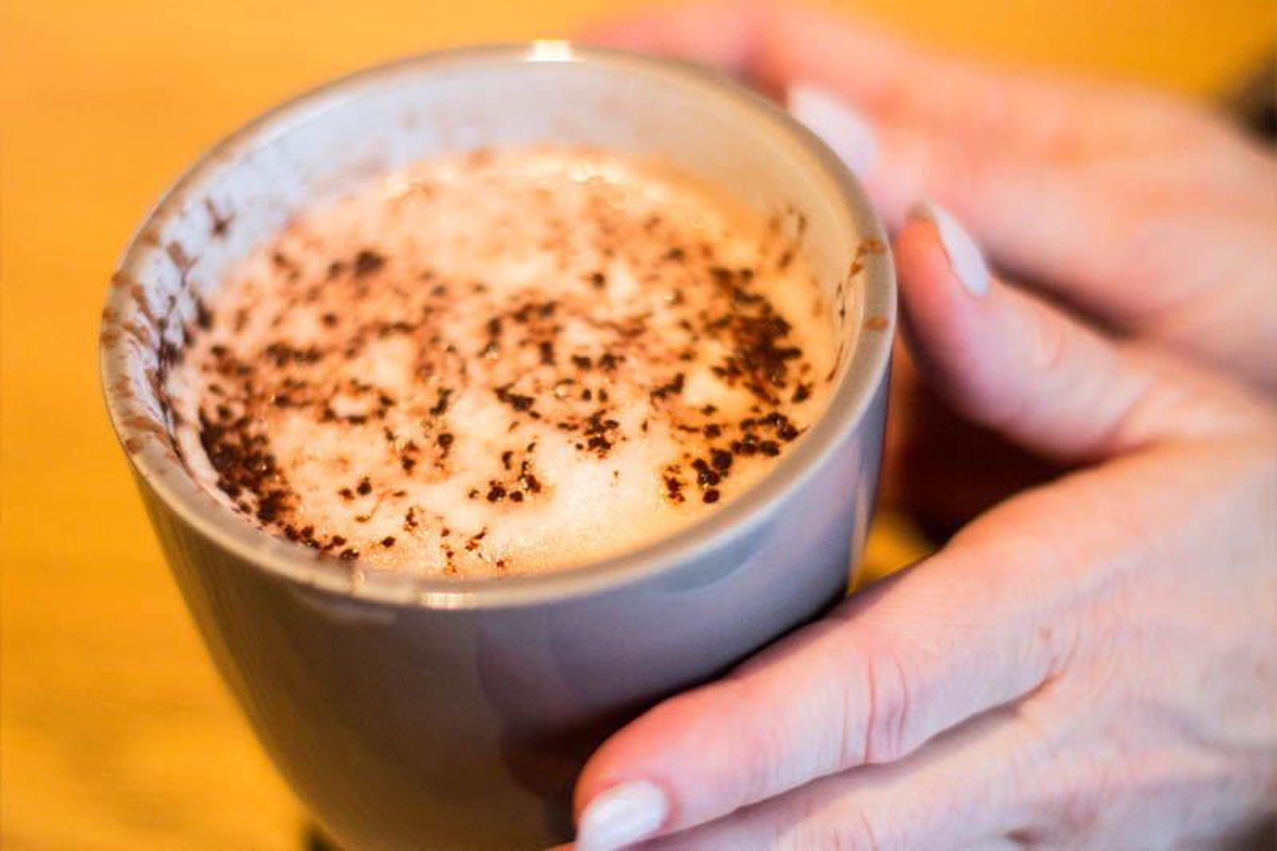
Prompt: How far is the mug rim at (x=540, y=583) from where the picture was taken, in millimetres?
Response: Around 167 millimetres.

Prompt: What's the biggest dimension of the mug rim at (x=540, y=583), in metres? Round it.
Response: Around 0.08 metres, longest side.

